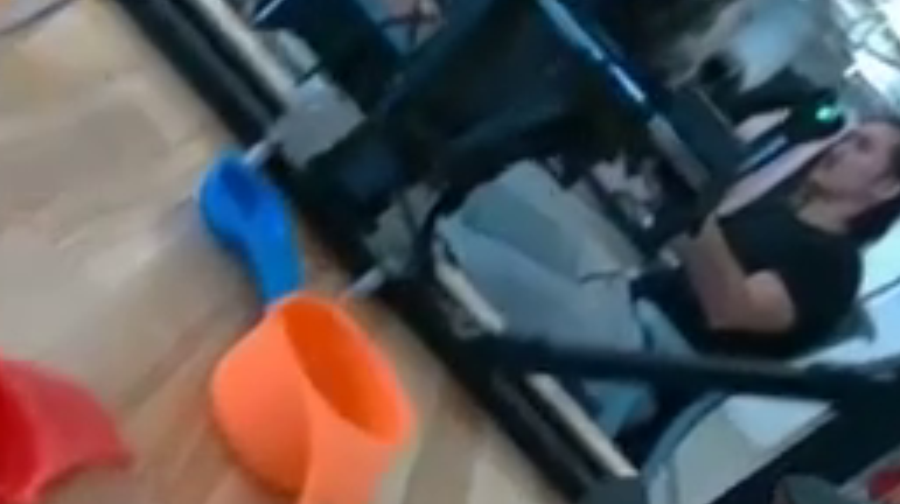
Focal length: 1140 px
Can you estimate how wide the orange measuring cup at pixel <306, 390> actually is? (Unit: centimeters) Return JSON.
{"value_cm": 8.8}
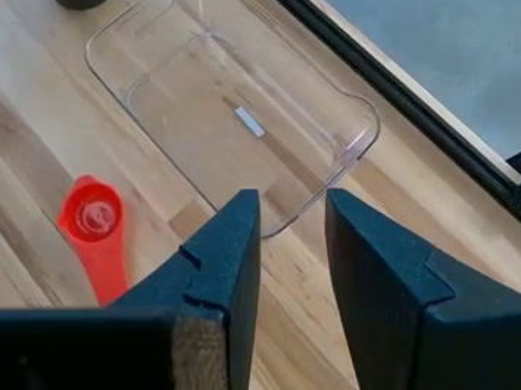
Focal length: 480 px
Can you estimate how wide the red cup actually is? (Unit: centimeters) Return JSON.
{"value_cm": 4.8}
